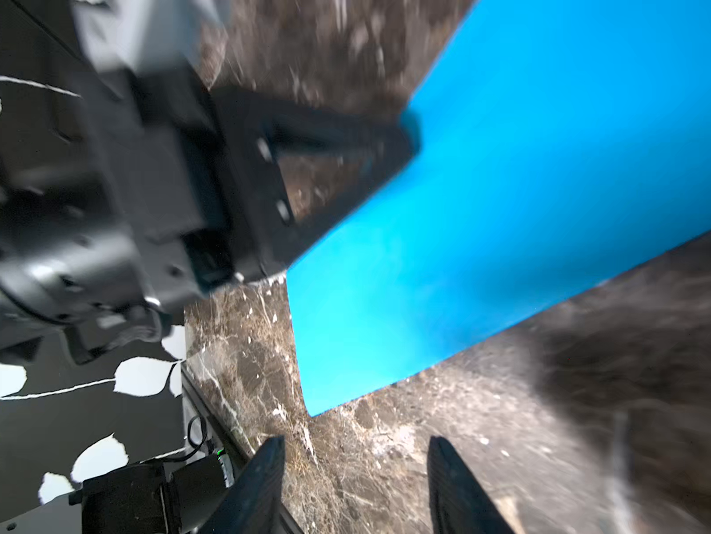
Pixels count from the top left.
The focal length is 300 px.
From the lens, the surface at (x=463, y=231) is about 0.12 m away.
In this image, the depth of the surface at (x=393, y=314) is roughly 0.15 m.
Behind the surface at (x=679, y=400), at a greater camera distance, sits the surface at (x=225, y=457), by 0.27 m.
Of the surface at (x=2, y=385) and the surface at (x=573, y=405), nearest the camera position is the surface at (x=573, y=405).
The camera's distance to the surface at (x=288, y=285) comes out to 0.23 m.
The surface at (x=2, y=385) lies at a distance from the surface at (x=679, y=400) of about 0.72 m.
